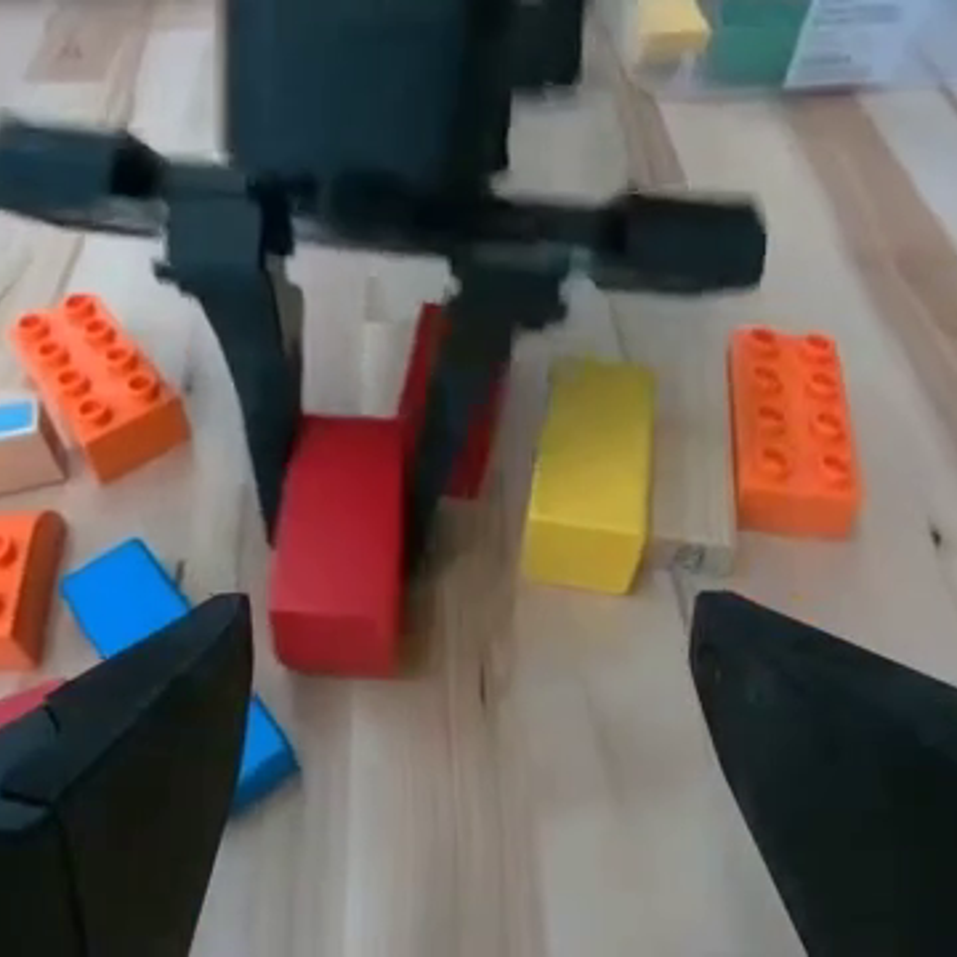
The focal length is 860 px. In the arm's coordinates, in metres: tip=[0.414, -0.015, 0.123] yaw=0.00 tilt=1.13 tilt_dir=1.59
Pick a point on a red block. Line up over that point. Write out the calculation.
Red block: pixel (344, 490)
Where the gripper would land: (467, 920)
Gap right in the image ≈ -0.025 m
Gap up in the image ≈ 0.086 m
Image right, in the arm's axes = (cos(yaw), sin(yaw)) = (cos(0.00), sin(0.00)) = (1.000, 0.000)
Image up, in the arm's axes = (-sin(yaw), cos(yaw)) = (0.000, 1.000)
Move = gap right * image right + gap up * image up = -0.025 * (1.000, 0.000) + 0.086 * (0.000, 1.000) = (-0.025, 0.086) m
Goal = tip + move = (0.414, -0.015) + (-0.025, 0.086) = (0.389, 0.071) m
Distance to move = sqrt((-0.025)^2 + 0.086^2) = 0.090 m
Lined up to begin with (within 0.02 m)? 0.090 >= 0.02, so no
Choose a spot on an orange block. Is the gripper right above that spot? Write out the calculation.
Orange block: pixel (793, 434)
Where the gripper would land: (467, 920)
Gap right in the image ≈ 0.099 m
Gap up in the image ≈ 0.116 m
Image right, in the arm's axes = (cos(yaw), sin(yaw)) = (cos(0.00), sin(0.00)) = (1.000, 0.000)
Image up, in the arm's axes = (-sin(yaw), cos(yaw)) = (0.000, 1.000)
Move = gap right * image right + gap up * image up = 0.099 * (1.000, 0.000) + 0.116 * (0.000, 1.000) = (0.099, 0.116) m
Goal = tip + move = (0.414, -0.015) + (0.099, 0.116) = (0.513, 0.101) m
Distance to move = sqrt(0.099^2 + 0.116^2) = 0.153 m
Lined up (within 0.02 m)? 0.153 >= 0.02, so no
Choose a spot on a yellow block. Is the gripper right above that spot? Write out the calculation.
Yellow block: pixel (586, 519)
Where the gripper would land: (467, 920)
Gap right in the image ≈ 0.035 m
Gap up in the image ≈ 0.081 m
Image right, in the arm's axes = (cos(yaw), sin(yaw)) = (cos(0.00), sin(0.00)) = (1.000, 0.000)
Image up, in the arm's axes = (-sin(yaw), cos(yaw)) = (0.000, 1.000)
Move = gap right * image right + gap up * image up = 0.035 * (1.000, 0.000) + 0.081 * (0.000, 1.000) = (0.035, 0.081) m
Goal = tip + move = (0.414, -0.015) + (0.035, 0.081) = (0.449, 0.066) m
Distance to move = sqrt(0.035^2 + 0.081^2) = 0.088 m
Lined up (within 0.02 m)? 0.088 >= 0.02, so no
